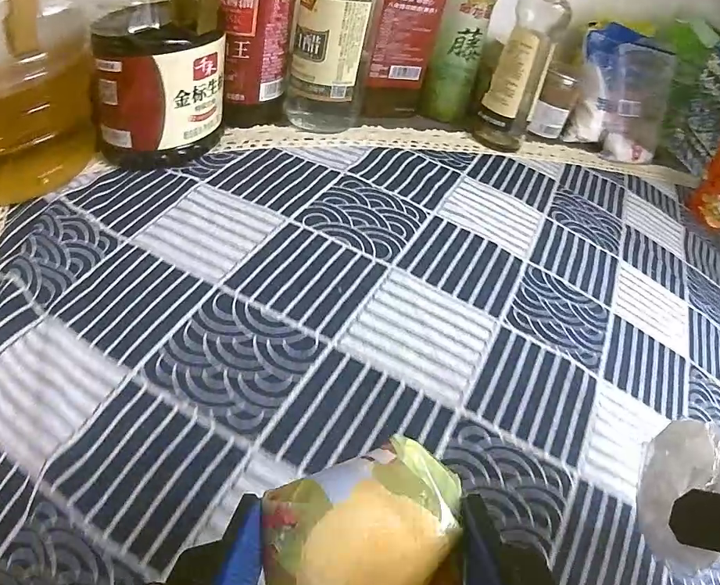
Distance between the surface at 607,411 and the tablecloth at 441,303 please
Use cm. 12.3
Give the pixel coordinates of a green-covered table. Green-covered table not visible.
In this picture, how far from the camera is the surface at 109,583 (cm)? 15.1
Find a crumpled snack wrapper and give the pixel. 363,569
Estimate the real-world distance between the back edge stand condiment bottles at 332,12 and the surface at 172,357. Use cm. 27.1
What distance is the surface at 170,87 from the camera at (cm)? 29.2
